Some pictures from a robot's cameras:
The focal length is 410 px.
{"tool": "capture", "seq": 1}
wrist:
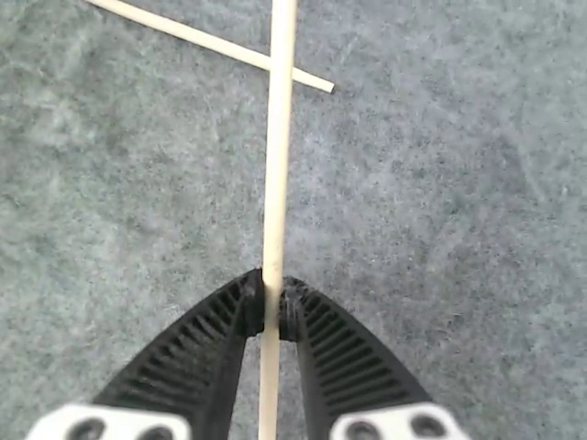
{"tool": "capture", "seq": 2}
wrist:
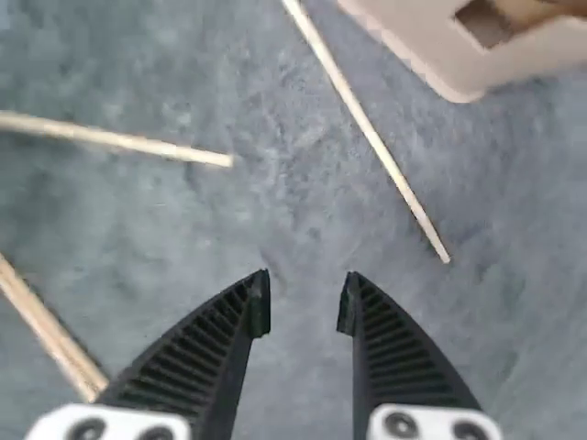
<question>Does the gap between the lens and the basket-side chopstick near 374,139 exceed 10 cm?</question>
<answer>yes</answer>
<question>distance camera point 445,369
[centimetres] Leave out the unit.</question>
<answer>9.0</answer>
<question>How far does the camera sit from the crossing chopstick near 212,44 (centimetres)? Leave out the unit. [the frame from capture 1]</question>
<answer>18.4</answer>
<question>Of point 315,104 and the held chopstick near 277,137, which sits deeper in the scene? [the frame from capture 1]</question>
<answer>point 315,104</answer>
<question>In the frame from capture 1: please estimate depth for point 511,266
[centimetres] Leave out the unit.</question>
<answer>16.7</answer>
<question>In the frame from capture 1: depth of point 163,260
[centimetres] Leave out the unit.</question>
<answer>15.8</answer>
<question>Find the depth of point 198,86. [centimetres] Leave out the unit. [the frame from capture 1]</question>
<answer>17.9</answer>
